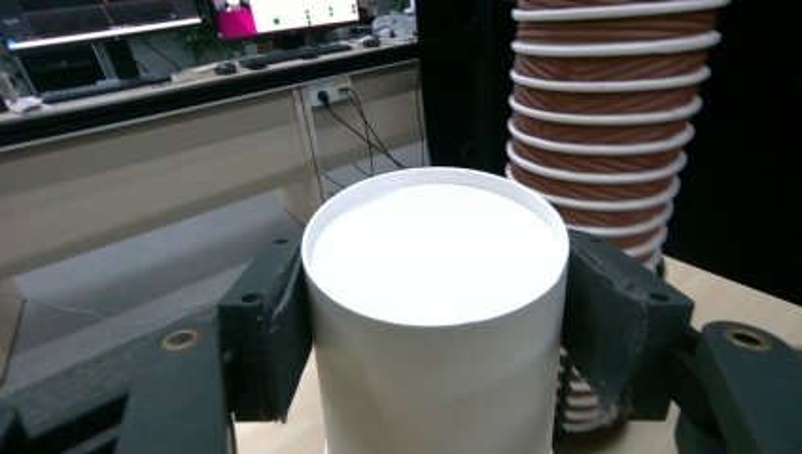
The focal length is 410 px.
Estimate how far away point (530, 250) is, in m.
0.086
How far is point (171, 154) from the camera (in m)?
1.276
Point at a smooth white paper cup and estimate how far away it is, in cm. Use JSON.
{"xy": [435, 313], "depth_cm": 7.4}
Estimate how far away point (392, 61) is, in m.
1.104
